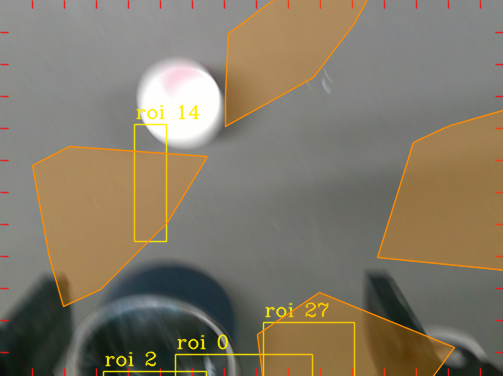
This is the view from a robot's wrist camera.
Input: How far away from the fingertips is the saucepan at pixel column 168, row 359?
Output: Around 41.5 cm
